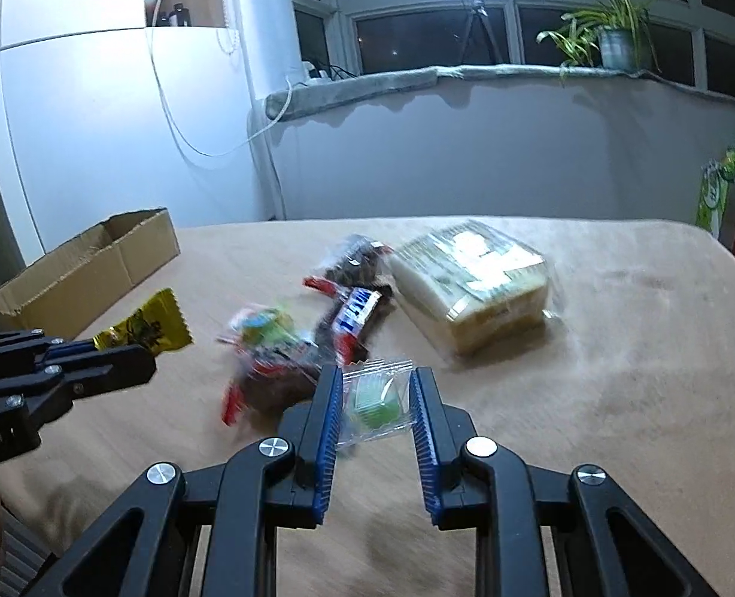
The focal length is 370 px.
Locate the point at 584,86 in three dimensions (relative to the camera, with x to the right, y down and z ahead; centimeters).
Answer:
(45.6, -44.0, 58.1)

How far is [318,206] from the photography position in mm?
913

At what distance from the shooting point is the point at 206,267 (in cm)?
39.0

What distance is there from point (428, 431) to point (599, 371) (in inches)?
5.91

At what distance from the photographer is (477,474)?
0.07m

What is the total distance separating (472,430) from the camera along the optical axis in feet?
0.29

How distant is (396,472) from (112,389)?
128 millimetres

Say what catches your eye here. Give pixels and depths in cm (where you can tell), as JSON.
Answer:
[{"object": "clear wrapped green candy", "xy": [376, 402]}, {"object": "open brown cardboard box", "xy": [88, 271], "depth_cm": 30.6}]

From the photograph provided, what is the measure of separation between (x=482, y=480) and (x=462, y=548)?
2.83 inches

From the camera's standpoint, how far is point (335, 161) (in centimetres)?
83.8

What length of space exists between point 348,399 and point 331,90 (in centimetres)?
81.2

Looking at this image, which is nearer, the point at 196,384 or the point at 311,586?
the point at 311,586

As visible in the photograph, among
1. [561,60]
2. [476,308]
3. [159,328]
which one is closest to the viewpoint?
[159,328]

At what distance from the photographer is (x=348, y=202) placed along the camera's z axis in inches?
34.75

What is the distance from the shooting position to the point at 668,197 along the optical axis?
63.3 cm

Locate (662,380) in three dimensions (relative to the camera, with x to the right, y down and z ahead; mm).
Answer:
(171, 50, 160)

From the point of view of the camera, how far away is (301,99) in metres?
0.77

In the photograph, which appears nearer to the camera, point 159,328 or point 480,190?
point 159,328
